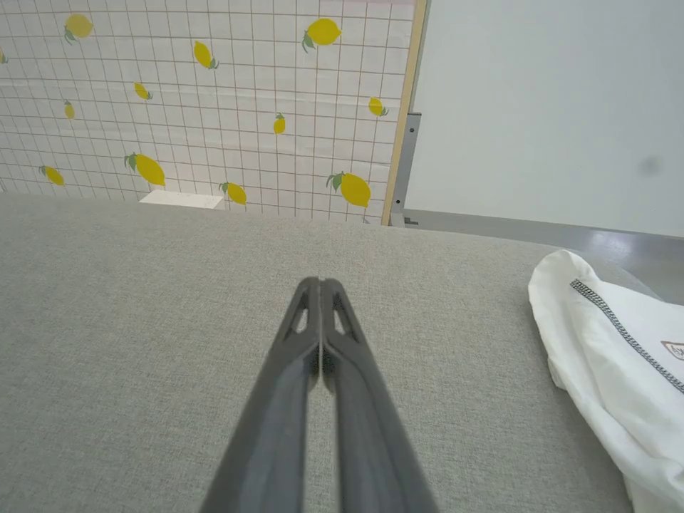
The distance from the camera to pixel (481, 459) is 21.6 cm.
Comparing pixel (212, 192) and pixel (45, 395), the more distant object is pixel (212, 192).
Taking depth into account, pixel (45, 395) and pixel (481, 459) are 28.2 cm apart.
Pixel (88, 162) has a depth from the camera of 96.7 cm.
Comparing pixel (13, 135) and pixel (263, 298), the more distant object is pixel (13, 135).
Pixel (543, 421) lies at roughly 24.1 cm from the camera.
